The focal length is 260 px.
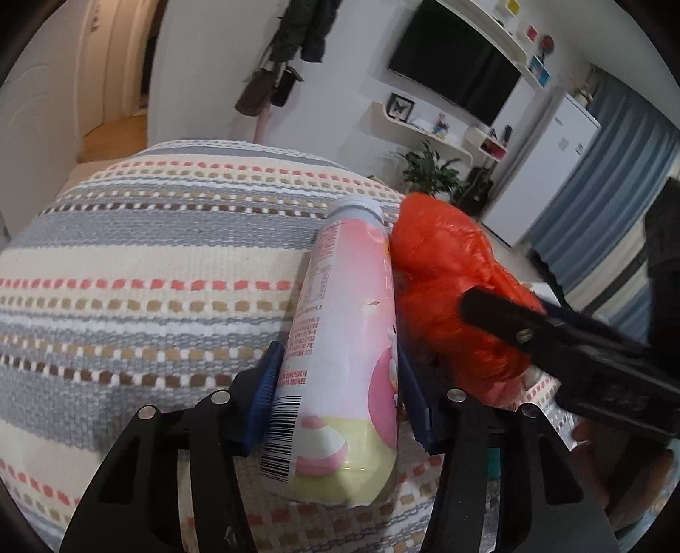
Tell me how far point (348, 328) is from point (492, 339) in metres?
0.07

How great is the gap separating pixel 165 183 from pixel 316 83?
5.007ft

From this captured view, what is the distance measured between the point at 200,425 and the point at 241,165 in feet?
0.73

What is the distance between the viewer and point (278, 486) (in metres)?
0.07

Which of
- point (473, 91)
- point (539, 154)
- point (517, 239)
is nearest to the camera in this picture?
point (473, 91)

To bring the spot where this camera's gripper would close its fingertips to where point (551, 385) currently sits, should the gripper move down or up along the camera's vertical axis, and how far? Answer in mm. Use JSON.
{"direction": "down", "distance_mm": 80}

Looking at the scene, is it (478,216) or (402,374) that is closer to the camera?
(402,374)

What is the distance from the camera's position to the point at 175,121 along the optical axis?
1.12m

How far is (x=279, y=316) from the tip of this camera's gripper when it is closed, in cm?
4.0

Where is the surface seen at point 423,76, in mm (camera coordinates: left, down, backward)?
(-538, -1339, -1250)

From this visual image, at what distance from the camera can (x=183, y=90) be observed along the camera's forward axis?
38.75 inches

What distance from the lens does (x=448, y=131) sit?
5.561 ft

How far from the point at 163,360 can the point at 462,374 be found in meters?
0.15

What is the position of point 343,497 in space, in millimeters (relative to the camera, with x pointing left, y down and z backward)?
(-1, 68, -62)

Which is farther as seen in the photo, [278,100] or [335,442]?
[278,100]

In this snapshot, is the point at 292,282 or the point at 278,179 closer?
the point at 292,282

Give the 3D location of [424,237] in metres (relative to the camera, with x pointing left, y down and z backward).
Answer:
(-0.047, -0.025, -0.140)

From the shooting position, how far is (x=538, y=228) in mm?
2215

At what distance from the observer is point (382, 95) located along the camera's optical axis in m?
1.39

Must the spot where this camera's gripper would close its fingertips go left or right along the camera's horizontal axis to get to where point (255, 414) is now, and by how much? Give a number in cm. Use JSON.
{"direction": "left", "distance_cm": 2.7}

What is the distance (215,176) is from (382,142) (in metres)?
1.80

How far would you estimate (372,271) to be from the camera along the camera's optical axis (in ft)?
0.40

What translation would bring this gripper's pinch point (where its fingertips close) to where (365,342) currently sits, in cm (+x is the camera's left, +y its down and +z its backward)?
(-1.0, -1.2, 3.5)

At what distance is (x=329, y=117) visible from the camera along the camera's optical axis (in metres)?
1.44

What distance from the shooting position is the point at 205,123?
120.9 centimetres

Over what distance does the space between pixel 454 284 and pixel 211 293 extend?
0.429 feet

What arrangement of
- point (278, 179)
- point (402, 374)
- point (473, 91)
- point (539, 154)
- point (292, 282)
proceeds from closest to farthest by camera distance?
1. point (402, 374)
2. point (292, 282)
3. point (278, 179)
4. point (473, 91)
5. point (539, 154)
